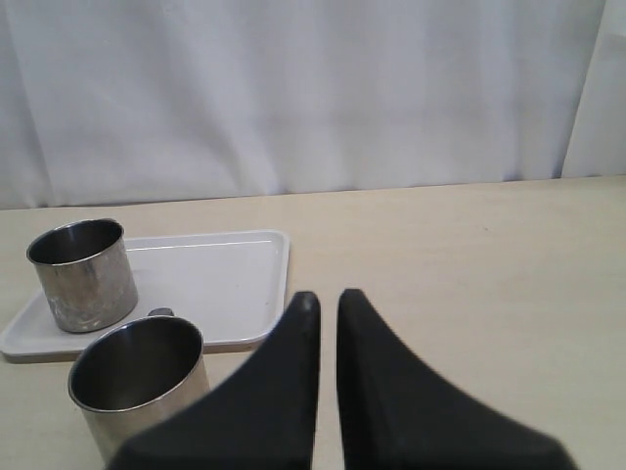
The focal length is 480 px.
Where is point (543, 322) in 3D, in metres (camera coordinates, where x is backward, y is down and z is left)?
(-0.446, 0.098, -0.212)

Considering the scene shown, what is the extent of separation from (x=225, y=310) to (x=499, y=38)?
1.565 ft

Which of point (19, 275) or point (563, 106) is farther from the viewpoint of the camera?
point (563, 106)

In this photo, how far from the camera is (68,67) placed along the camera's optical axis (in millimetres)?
645

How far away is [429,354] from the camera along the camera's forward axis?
0.42m

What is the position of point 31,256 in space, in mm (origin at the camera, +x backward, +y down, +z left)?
(-457, 38, 263)

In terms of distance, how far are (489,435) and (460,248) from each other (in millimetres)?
535

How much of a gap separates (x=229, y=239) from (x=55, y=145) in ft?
1.02

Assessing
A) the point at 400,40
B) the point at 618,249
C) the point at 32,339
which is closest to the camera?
the point at 32,339

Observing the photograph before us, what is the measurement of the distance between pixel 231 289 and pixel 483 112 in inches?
16.57

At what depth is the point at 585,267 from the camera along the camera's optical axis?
1.705ft

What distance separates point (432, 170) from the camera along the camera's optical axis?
0.72 metres

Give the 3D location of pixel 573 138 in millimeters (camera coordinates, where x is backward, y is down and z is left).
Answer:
(-689, -109, -370)

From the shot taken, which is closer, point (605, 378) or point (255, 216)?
point (605, 378)

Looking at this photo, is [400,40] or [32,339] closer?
[32,339]

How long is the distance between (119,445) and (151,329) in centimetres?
8.4

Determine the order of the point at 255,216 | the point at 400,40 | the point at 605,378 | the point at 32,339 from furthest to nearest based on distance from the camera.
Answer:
1. the point at 255,216
2. the point at 400,40
3. the point at 32,339
4. the point at 605,378

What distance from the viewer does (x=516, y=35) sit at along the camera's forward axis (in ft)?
2.03

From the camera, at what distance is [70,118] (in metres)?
0.68

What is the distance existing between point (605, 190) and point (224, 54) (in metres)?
0.56

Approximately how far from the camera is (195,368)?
30.1 cm

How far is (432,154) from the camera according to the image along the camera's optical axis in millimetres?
706

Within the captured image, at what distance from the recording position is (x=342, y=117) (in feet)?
2.22
